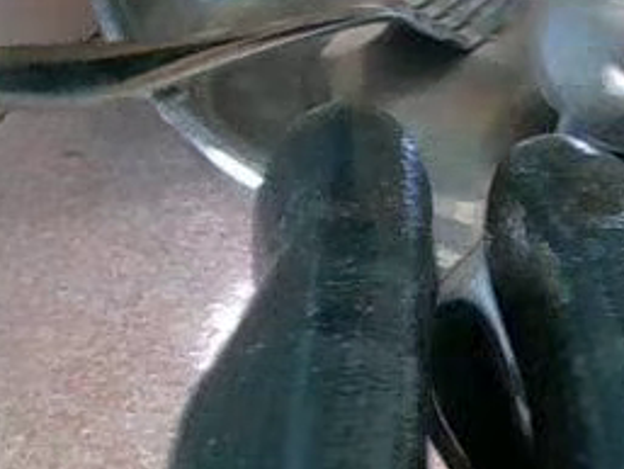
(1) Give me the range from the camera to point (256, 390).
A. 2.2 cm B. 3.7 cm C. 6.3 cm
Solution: C. 6.3 cm
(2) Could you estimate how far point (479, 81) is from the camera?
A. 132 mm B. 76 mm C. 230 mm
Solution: C. 230 mm
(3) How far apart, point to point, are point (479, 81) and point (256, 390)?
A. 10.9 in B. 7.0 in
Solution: B. 7.0 in
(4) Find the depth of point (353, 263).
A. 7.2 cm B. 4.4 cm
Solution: A. 7.2 cm
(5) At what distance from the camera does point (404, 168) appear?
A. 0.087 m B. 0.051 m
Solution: A. 0.087 m
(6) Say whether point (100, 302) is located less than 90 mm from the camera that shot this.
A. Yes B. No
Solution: B. No
